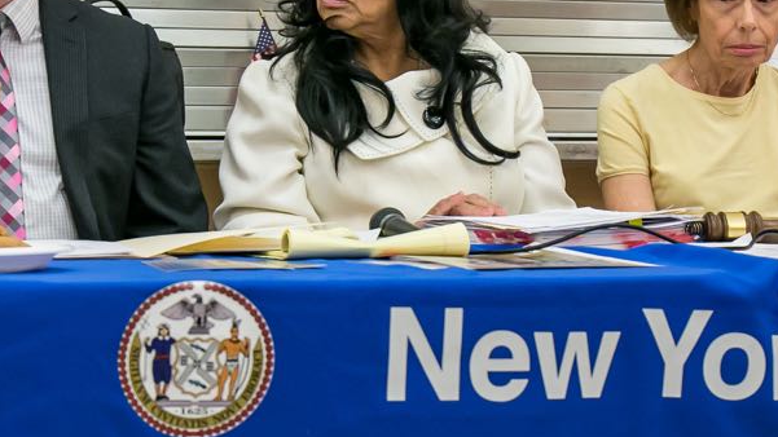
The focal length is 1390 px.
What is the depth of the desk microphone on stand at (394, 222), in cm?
155.6
